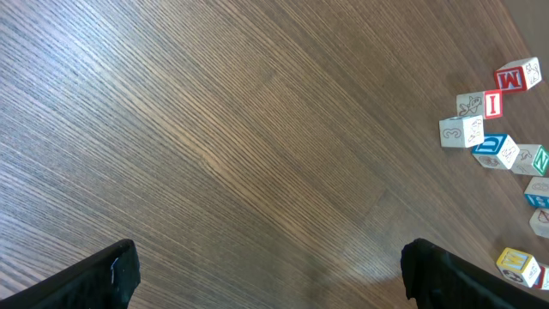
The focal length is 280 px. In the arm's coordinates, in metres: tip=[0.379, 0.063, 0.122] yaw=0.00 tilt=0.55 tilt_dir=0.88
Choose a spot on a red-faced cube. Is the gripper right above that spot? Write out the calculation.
Red-faced cube: at (517, 76)
Spot straight below the gripper: (211, 190)
Offset right in the image ≈ 0.347 m
Offset up in the image ≈ 0.121 m
Image right, in the arm's axes = (cos(yaw), sin(yaw)) = (cos(0.00), sin(0.00)) = (1.000, 0.000)
Image up, in the arm's axes = (-sin(yaw), cos(yaw)) = (0.000, 1.000)
Move = offset right × image right + offset up × image up = 0.347 × (1.000, 0.000) + 0.121 × (0.000, 1.000) = (0.347, 0.121) m
New position = tip + move = (0.379, 0.063) + (0.347, 0.121) = (0.726, 0.184) m
Distance to move = √(0.347² + 0.121²) = 0.367 m
Lined up (within 0.02 m)? 0.367 ≥ 0.02, so no
